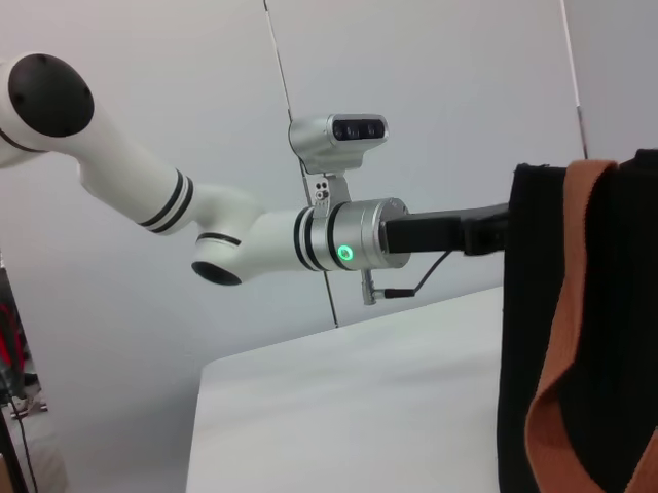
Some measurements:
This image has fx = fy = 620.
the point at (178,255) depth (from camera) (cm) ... 86
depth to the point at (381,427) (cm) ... 54
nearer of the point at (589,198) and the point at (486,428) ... point at (589,198)
